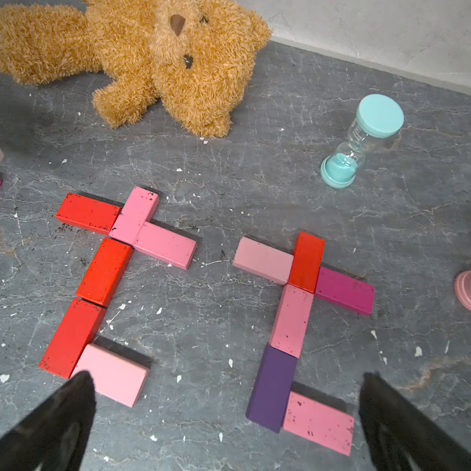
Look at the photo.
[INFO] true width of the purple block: 32 mm
